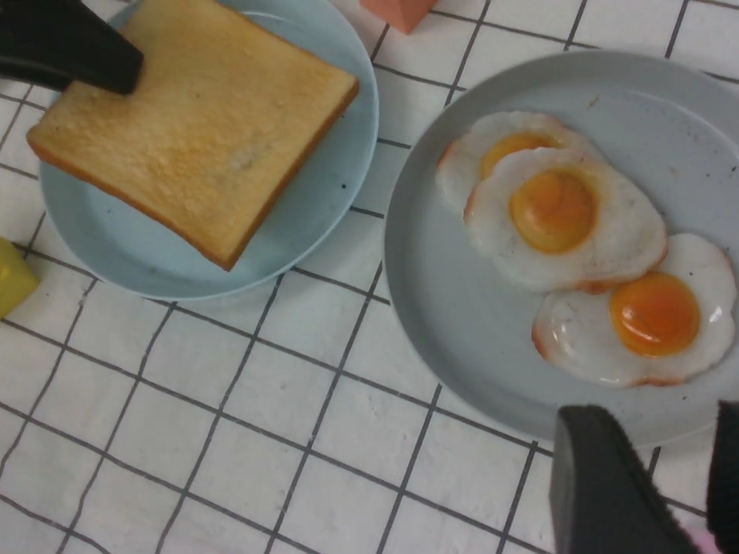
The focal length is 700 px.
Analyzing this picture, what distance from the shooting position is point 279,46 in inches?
13.59

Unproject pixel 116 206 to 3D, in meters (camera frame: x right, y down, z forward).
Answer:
(-0.139, -0.039, 0.389)

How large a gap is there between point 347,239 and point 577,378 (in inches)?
5.13

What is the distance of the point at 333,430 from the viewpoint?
328mm

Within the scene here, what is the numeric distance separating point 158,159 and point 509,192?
0.17 metres

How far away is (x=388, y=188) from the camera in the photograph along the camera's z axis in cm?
35.9

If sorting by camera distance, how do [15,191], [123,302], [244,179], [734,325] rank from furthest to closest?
[15,191], [123,302], [244,179], [734,325]

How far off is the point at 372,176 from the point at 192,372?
135mm

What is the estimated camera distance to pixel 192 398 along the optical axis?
0.35 meters

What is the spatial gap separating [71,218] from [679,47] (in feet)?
1.07

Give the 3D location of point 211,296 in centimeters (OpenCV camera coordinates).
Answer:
(-7.7, 1.0, 34.2)

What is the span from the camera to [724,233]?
0.32m

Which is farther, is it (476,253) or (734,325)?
(476,253)

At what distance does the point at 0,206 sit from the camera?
1.333 ft

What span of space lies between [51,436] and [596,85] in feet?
1.07

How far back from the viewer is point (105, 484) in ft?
1.13

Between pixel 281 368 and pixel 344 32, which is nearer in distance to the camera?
pixel 281 368

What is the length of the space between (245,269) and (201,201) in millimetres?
45

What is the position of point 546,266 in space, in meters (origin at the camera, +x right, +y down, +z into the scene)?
(0.079, -0.005, 0.311)

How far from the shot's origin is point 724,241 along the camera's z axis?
31.4cm

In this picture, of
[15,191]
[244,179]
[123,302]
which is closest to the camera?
[244,179]

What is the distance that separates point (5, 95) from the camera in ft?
1.41

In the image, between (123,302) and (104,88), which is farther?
(123,302)
